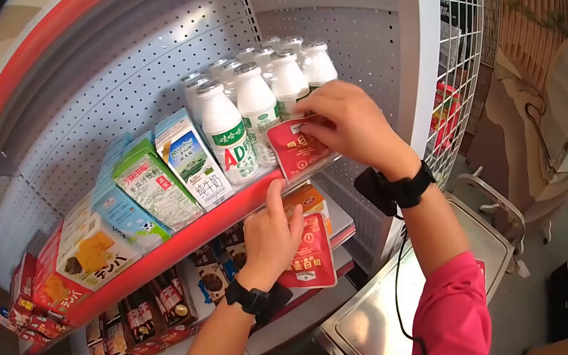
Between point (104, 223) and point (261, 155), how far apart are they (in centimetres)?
24.1

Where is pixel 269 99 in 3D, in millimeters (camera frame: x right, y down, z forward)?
(-18, -97, 270)

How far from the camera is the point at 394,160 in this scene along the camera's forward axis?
0.22m

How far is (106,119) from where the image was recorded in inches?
14.71

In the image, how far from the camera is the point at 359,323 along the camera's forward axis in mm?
1365

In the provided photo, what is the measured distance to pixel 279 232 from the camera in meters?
0.28

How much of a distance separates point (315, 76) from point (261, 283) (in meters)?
0.28

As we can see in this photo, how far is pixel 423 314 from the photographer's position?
0.21 m

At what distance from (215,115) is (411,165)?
0.23 m

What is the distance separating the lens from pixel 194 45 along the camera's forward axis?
0.40 meters

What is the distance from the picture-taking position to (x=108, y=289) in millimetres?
259

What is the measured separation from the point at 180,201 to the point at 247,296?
0.488 ft

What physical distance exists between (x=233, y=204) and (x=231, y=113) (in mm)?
127

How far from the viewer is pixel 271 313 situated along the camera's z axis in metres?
0.30

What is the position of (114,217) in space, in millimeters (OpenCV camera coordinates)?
(-214, 45, 221)

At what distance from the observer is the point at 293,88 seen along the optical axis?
265mm

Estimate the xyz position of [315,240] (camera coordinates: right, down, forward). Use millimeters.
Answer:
(46, 91, 317)
